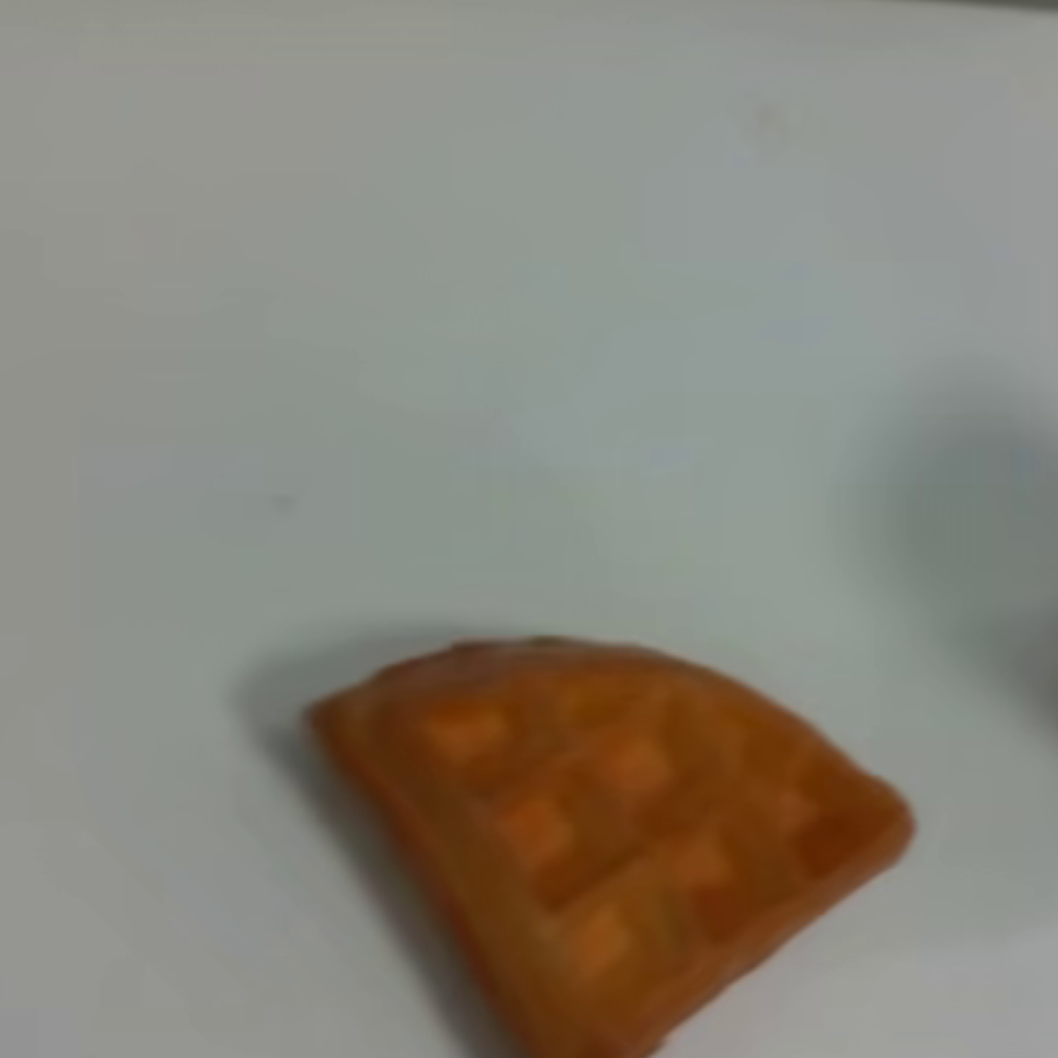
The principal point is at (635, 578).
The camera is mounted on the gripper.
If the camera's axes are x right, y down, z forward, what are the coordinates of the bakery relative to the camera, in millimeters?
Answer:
(-4, 46, 295)
